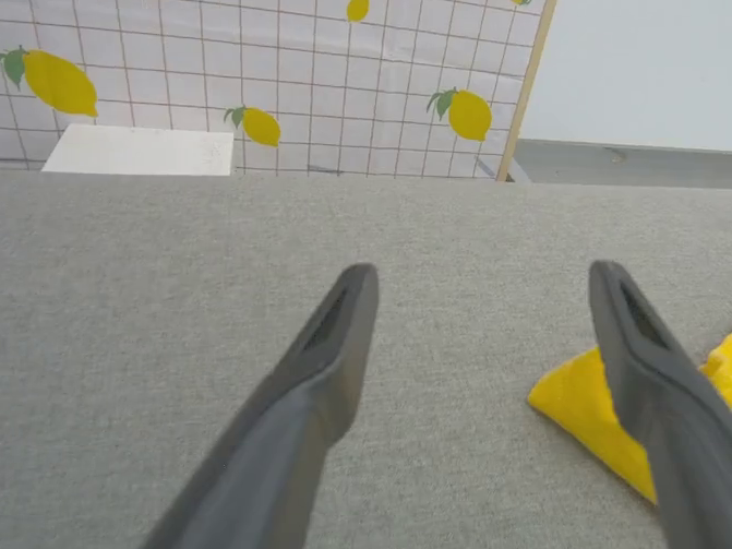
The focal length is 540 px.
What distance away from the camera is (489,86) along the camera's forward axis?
86.0 cm

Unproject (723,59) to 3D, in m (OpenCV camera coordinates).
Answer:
(0.820, -0.498, 1.089)

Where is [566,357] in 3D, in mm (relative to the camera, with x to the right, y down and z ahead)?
(98, 41, 254)

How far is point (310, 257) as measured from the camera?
11.93 inches

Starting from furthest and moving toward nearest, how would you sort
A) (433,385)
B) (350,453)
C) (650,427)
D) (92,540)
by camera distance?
1. (433,385)
2. (350,453)
3. (92,540)
4. (650,427)

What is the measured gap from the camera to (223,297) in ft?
0.889

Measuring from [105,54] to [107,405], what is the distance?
2.264 ft

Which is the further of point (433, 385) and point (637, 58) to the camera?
point (637, 58)

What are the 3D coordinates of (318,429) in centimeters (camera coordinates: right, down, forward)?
(-0.7, 2.4, 8.6)

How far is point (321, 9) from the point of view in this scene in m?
0.753

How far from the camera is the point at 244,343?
24.9cm

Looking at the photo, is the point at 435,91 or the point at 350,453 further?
the point at 435,91

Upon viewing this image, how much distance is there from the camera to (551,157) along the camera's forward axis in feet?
3.989

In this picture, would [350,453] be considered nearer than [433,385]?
Yes

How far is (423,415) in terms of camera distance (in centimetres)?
22.4

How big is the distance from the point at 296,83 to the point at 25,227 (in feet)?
1.912

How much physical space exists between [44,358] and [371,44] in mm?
686

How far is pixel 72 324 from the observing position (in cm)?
25.1

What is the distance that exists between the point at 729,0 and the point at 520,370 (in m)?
1.209

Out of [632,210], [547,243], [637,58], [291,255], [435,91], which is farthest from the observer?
[637,58]

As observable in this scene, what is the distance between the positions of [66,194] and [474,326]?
246mm

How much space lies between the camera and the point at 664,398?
7.5 centimetres

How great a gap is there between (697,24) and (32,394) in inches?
51.18
